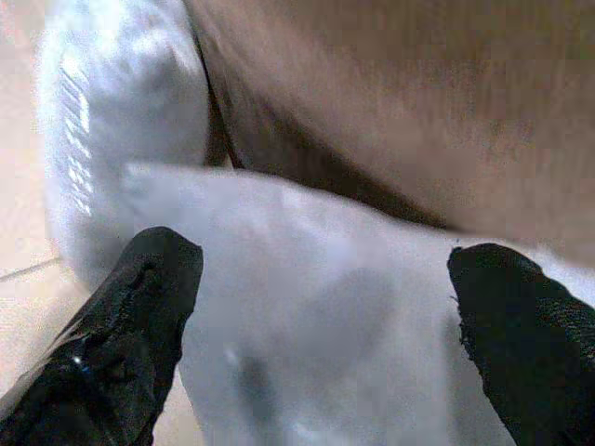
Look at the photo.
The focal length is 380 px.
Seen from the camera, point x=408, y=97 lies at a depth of 16.9 cm.
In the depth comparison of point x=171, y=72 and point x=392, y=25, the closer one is point x=392, y=25.
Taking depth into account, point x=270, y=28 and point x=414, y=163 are 11.0 cm apart.
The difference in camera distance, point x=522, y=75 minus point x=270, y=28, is -4.1 cm.
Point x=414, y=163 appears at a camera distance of 17.1 cm.
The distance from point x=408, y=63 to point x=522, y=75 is 4.9 cm.
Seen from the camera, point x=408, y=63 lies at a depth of 17.3 cm.
